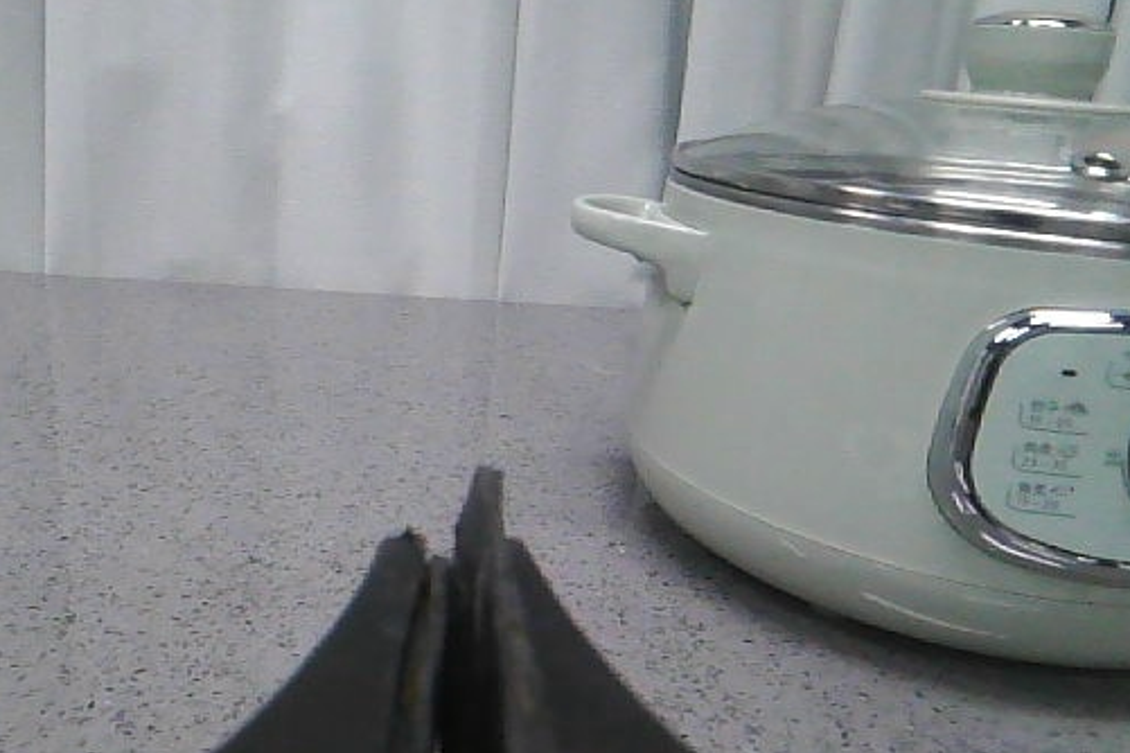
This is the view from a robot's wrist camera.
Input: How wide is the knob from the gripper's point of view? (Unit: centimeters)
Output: 2.5 cm.
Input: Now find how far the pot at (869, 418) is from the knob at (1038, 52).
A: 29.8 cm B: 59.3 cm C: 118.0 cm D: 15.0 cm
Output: D
